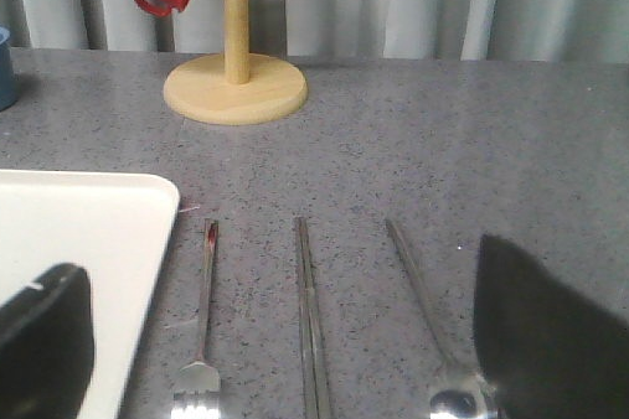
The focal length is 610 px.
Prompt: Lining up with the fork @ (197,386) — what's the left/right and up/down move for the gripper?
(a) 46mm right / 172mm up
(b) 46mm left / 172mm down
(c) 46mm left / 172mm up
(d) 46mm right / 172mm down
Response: (b)

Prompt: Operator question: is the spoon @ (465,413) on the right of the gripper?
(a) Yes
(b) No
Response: (a)

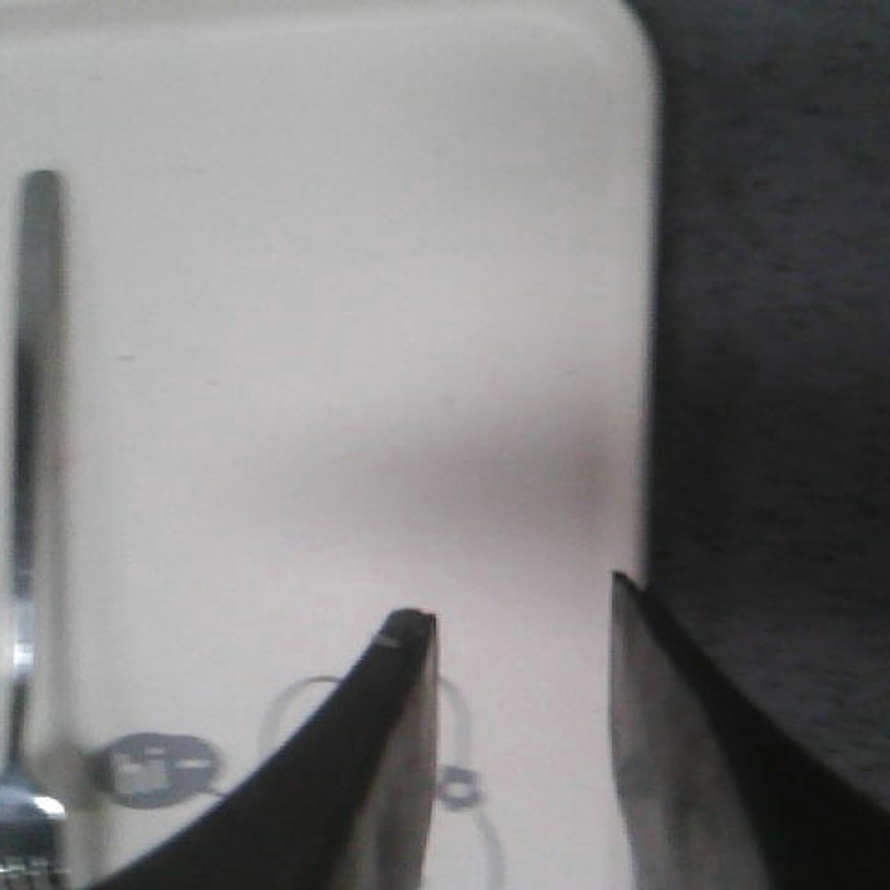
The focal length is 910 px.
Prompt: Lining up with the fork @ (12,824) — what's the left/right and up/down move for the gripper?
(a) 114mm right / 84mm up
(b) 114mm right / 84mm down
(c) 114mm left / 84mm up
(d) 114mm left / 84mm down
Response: (d)

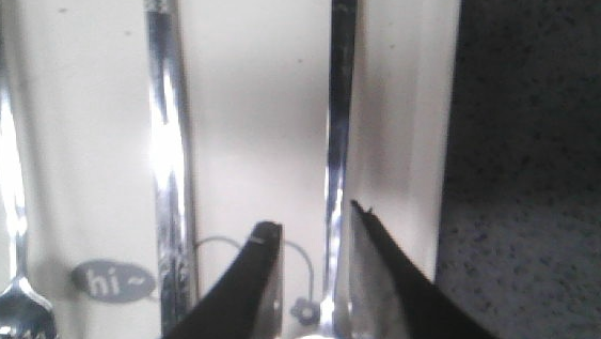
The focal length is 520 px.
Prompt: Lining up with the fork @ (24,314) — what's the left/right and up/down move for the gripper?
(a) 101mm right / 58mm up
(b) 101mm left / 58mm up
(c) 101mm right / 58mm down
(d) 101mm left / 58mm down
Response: (d)

